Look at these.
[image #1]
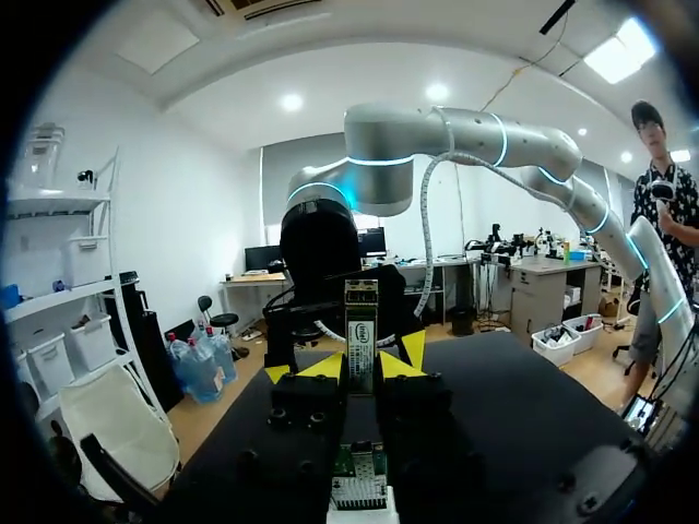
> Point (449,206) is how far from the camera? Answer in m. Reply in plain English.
As far as I can tell, point (449,206) is 2.81 metres from the camera.
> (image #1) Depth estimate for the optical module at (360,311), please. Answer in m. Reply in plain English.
Relative to the camera, the optical module at (360,311) sits at a depth of 0.12 metres.
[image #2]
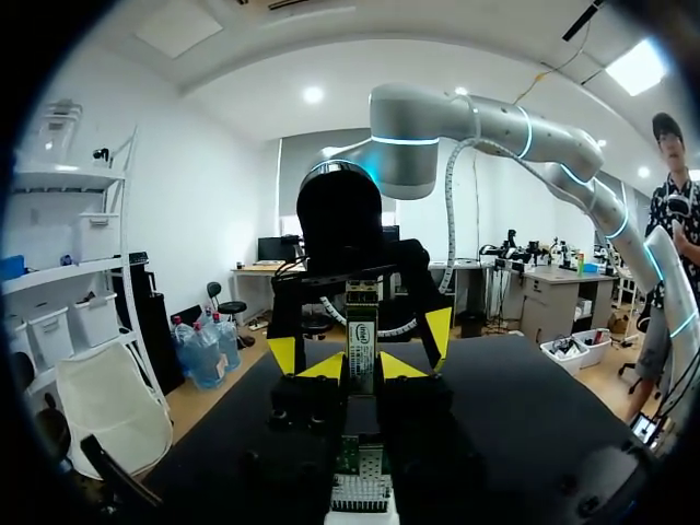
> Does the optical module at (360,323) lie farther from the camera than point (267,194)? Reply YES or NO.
NO.
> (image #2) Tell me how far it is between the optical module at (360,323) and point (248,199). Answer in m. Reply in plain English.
The optical module at (360,323) and point (248,199) sit about 3.19 metres from each other.
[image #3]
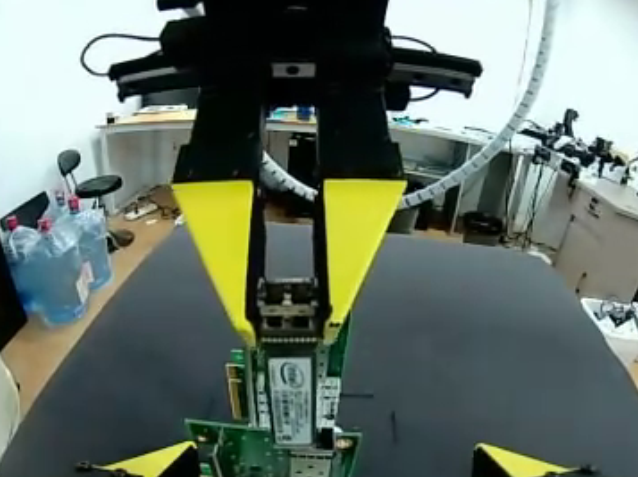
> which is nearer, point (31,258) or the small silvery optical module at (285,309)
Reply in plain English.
Between point (31,258) and the small silvery optical module at (285,309), the one that comes first in depth is the small silvery optical module at (285,309).
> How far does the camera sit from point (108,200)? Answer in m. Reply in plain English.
The distance between the lens and point (108,200) is 2.58 metres.
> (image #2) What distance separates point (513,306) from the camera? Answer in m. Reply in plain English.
The distance between the lens and point (513,306) is 1.86 metres.
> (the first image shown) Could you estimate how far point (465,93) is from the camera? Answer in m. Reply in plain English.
Looking through the camera, point (465,93) is about 1.74 metres away.
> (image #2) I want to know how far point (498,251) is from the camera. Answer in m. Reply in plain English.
The scene depth at point (498,251) is 2.05 metres.
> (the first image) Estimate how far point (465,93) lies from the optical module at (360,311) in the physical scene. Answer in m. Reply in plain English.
Taking depth into account, the optical module at (360,311) and point (465,93) are 2.73 metres apart.
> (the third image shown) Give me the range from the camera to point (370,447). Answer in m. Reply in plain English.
The distance from the camera to point (370,447) is 0.27 metres.
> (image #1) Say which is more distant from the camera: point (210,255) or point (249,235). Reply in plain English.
Of point (210,255) and point (249,235), the one sitting further away is point (249,235).
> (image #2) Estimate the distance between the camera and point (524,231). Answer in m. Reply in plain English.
The picture puts point (524,231) at a depth of 2.58 metres.
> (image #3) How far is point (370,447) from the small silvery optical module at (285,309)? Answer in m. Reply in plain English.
Straight-line distance, point (370,447) to the small silvery optical module at (285,309): 0.22 metres.
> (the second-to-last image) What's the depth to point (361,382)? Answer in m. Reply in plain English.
From the lens, point (361,382) is about 0.11 metres away.
